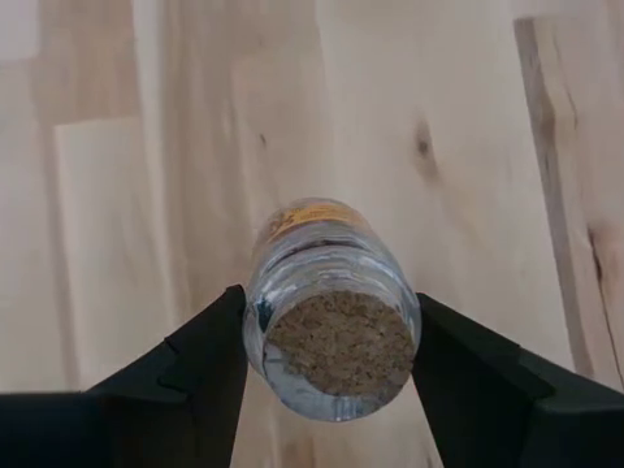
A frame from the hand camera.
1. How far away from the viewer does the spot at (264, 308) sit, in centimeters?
8.4 cm
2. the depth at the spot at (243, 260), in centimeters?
19.2 cm
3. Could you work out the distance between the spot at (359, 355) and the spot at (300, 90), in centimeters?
14.8 cm
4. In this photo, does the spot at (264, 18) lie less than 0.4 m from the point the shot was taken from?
Yes
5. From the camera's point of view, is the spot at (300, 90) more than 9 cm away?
Yes
